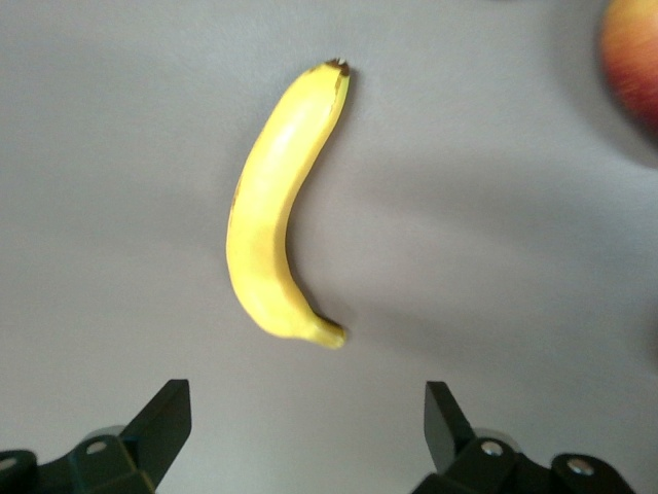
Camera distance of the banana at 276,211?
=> 25.1 centimetres.
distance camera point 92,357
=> 36.2 centimetres.
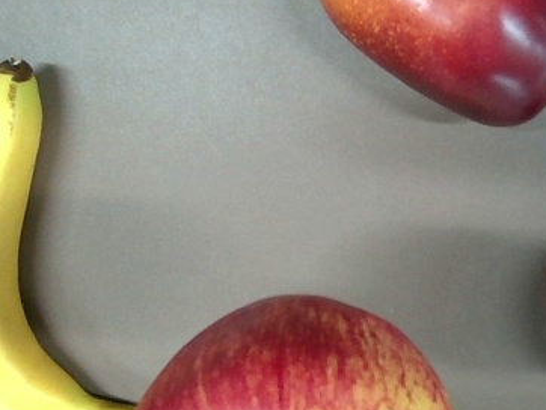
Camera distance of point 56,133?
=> 30.0 centimetres.
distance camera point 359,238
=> 28.5 centimetres.
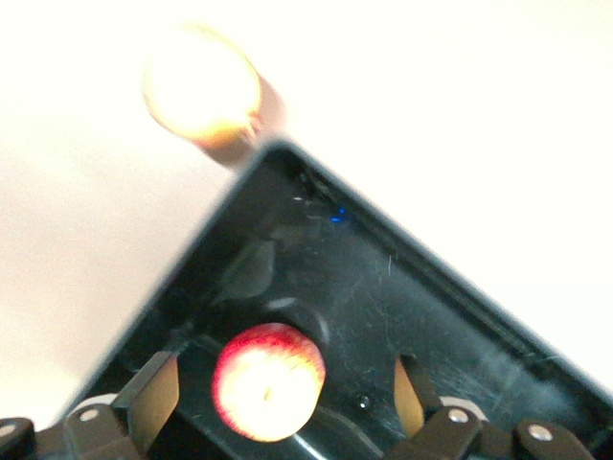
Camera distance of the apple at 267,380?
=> 22.7 centimetres.
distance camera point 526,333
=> 19.6 centimetres.
